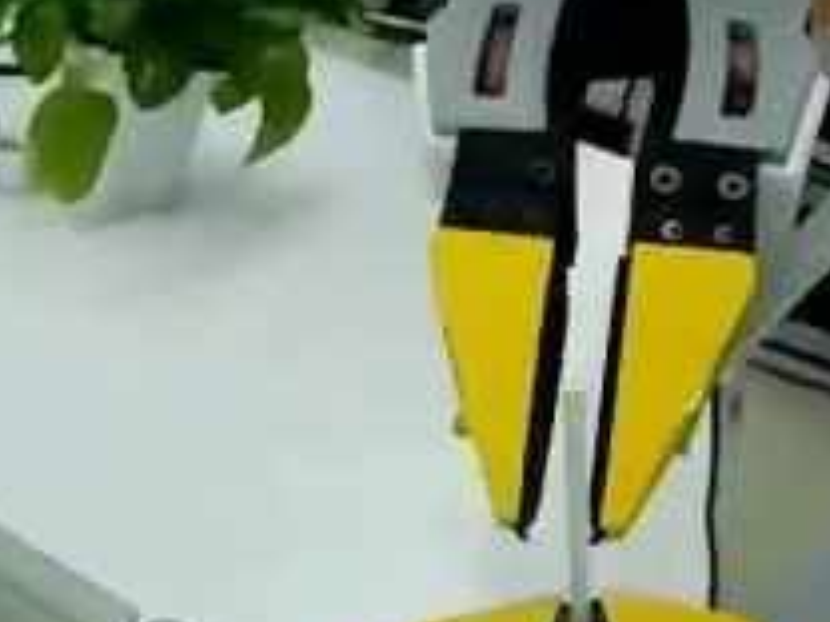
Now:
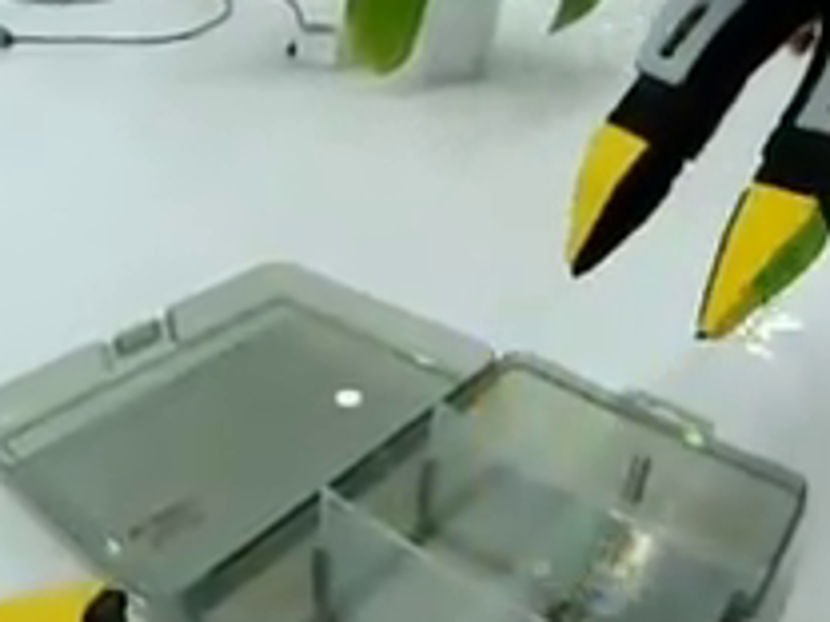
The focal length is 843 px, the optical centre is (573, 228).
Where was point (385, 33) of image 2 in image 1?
[69, 159]
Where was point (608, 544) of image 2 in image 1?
out of view
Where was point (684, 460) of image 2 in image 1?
out of view
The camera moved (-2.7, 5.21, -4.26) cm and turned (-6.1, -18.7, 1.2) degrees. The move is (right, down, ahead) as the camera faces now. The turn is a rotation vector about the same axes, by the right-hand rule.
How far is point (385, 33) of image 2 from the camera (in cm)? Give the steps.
Match in image 1: (69, 159)
Lens distortion: too large to triangulate
Depth by eye ≈ 65.3 cm
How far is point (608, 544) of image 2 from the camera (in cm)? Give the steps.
Match in image 1: out of view, so can't triangulate
Depth by eye ≈ 27.9 cm
